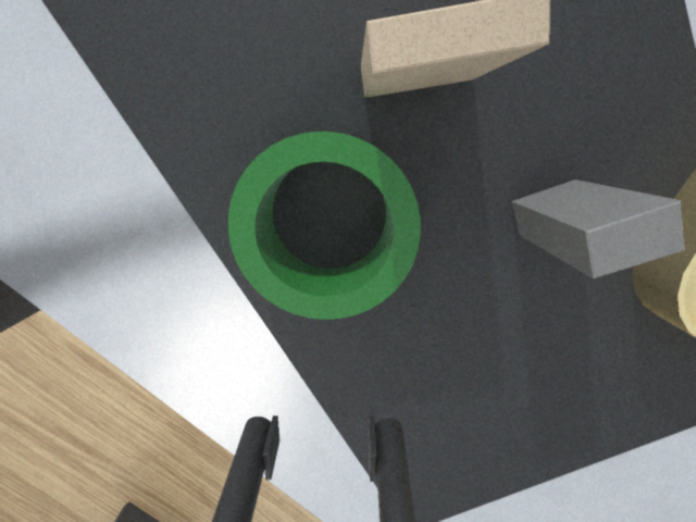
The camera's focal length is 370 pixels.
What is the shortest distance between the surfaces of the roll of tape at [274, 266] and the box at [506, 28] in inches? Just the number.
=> 0.9
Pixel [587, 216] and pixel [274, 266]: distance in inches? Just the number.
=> 6.5
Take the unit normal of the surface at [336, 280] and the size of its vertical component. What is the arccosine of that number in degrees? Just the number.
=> 90
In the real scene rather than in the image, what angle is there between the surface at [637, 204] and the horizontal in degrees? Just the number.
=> 90
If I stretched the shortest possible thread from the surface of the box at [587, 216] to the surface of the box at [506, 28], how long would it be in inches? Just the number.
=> 3.1
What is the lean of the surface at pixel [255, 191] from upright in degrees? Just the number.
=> 90
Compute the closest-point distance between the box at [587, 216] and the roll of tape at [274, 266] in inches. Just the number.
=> 2.7
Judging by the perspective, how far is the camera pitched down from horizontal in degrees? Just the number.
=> 71
